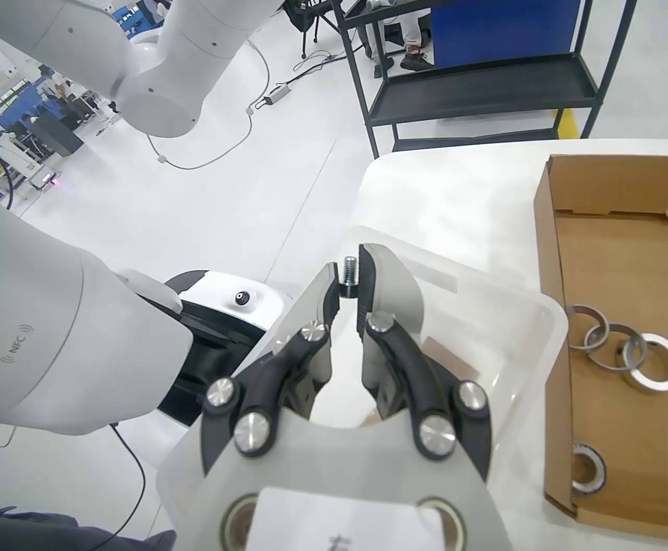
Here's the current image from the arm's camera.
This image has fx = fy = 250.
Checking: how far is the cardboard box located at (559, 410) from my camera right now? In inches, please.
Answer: 7 in
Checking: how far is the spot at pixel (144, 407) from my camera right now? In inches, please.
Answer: 14 in
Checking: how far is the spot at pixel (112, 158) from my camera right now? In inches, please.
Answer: 113 in
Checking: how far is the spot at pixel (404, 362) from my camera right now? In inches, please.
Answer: 3 in
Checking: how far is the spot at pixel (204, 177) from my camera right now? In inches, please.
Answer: 82 in
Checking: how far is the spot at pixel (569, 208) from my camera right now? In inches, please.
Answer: 12 in
